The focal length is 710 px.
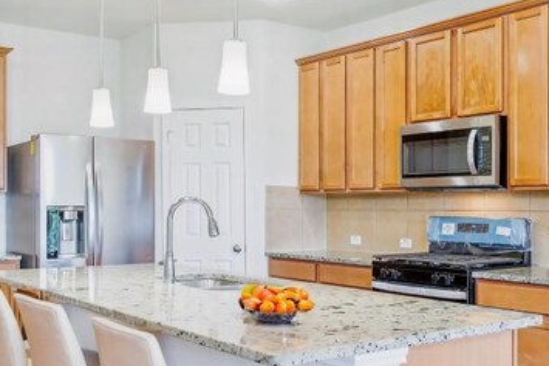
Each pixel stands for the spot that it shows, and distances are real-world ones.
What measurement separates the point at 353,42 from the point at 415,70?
3.50 feet

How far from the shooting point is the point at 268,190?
214 inches

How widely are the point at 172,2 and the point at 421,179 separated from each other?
214cm

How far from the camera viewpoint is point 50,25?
5721mm

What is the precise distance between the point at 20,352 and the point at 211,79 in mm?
3098

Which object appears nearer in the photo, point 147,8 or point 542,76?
point 542,76

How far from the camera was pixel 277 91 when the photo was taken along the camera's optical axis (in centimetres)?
553

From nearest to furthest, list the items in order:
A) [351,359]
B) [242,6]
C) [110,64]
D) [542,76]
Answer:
[351,359] < [542,76] < [242,6] < [110,64]

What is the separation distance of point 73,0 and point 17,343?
9.81 ft

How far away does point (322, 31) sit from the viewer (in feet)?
19.2

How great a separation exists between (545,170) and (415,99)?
1067 millimetres

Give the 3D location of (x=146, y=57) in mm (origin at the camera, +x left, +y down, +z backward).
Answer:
(1040, -1012, -5761)

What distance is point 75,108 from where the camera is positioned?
5.93m

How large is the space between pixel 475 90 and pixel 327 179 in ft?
4.71

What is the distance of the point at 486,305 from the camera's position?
380cm

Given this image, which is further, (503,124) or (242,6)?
(242,6)

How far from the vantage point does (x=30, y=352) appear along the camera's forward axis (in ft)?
9.00

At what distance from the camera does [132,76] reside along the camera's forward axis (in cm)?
596

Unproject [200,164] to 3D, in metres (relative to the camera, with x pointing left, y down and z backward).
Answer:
(0.58, -0.14, -5.49)

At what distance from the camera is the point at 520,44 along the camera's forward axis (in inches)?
160

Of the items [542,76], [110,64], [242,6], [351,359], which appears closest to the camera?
[351,359]

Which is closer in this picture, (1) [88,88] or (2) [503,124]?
(2) [503,124]

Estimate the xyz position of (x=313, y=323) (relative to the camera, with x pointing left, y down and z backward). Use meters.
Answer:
(-0.12, 0.42, -2.11)
